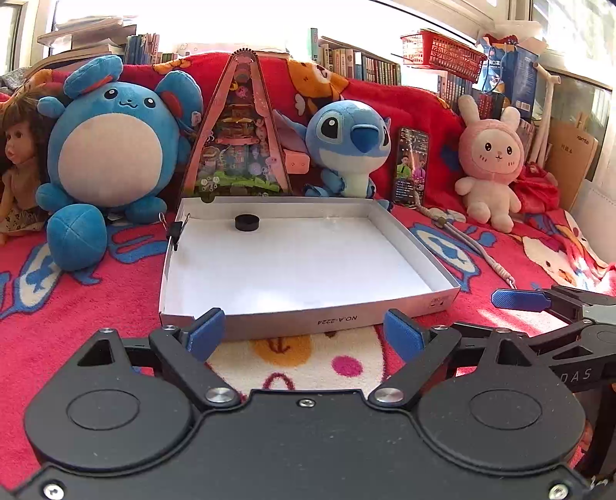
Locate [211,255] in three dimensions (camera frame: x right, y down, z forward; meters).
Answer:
(-0.110, 0.015, 0.321)

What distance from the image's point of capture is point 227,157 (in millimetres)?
397

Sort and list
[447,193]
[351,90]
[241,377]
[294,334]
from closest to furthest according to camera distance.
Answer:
1. [241,377]
2. [294,334]
3. [351,90]
4. [447,193]

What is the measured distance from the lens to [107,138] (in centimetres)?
27.1

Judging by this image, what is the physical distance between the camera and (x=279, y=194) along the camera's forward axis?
1.425 feet

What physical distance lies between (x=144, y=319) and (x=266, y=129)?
0.983ft

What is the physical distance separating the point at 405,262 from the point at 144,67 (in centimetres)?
47.8

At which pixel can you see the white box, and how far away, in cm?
[308, 319], 23.2 cm

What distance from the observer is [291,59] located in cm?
44.7

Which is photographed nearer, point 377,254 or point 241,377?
point 241,377

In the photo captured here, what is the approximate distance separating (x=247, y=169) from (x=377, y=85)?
0.334 m

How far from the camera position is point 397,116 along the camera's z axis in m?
0.529

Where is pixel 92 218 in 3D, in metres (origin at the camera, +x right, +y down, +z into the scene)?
(-0.238, -0.027, 0.254)

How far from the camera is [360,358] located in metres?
0.232

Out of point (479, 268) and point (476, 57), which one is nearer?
point (479, 268)

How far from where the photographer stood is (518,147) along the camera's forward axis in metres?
0.489

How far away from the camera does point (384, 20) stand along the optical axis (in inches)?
22.51

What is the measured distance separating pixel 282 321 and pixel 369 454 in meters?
0.188
